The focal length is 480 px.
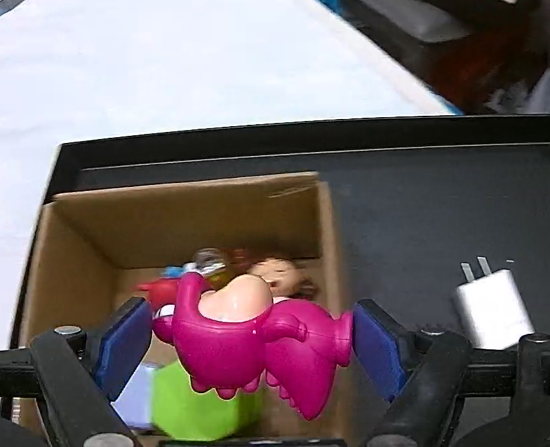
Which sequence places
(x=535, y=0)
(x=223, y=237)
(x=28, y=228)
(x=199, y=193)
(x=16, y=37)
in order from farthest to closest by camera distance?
(x=16, y=37), (x=535, y=0), (x=28, y=228), (x=223, y=237), (x=199, y=193)

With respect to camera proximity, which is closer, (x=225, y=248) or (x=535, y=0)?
(x=225, y=248)

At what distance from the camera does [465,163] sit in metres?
0.330

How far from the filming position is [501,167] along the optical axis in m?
0.325

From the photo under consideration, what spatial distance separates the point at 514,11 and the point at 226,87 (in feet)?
0.931

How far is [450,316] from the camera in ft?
0.946

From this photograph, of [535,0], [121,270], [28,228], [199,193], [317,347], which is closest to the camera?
[317,347]

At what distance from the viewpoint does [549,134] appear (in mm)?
320

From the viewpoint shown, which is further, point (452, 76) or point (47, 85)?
point (452, 76)

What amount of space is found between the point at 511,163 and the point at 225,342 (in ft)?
0.929

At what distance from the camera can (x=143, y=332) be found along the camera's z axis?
0.395 feet

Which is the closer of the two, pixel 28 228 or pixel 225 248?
pixel 225 248

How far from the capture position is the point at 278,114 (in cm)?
37.9

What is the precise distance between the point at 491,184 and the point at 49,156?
0.367 metres

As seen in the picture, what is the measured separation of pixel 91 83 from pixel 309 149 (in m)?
0.235

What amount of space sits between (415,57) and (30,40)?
437 millimetres

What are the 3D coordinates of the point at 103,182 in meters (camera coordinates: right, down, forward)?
(-0.136, -0.032, 0.366)

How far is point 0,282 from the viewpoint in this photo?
0.341 m

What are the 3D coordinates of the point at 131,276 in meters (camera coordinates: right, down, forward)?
(-0.095, 0.036, 0.311)

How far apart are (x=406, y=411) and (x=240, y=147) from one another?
295 millimetres

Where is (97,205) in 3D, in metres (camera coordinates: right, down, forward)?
(-0.095, -0.009, 0.246)

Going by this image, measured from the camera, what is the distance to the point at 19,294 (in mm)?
307

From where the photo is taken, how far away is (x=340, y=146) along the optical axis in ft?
1.123
